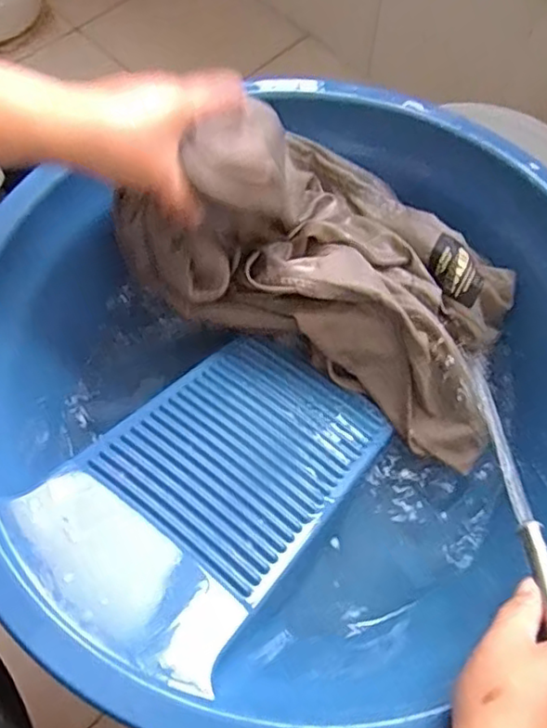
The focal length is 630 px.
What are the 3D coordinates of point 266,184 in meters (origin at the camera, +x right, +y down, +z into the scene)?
(-0.004, -0.120, 0.417)

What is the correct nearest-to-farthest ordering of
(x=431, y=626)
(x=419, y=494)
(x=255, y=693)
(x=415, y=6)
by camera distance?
1. (x=255, y=693)
2. (x=431, y=626)
3. (x=419, y=494)
4. (x=415, y=6)

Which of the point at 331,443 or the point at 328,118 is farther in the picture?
the point at 328,118

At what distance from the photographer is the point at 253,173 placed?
0.411 meters

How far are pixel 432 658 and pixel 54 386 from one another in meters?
0.346

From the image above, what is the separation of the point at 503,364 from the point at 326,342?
168 millimetres

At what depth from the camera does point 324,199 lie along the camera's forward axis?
21.30 inches

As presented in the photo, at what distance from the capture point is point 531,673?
0.301 metres

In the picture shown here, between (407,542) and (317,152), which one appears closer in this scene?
(407,542)

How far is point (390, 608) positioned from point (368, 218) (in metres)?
0.317

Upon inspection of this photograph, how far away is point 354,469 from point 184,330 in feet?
0.639

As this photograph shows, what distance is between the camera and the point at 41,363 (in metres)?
0.490

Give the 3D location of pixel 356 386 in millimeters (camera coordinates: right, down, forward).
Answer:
(69, 19, 521)

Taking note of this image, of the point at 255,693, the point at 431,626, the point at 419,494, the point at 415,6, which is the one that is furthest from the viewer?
the point at 415,6

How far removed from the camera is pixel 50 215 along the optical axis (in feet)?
1.588

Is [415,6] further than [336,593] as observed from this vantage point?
Yes

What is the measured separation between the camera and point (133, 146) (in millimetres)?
367

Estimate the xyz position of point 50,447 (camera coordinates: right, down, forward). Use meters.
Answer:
(-0.171, 0.064, 0.482)

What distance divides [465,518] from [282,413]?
17.1 centimetres

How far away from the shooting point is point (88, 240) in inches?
20.42

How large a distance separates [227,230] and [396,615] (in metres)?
0.311

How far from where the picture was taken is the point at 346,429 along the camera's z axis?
500 mm

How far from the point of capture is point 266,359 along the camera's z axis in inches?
20.56
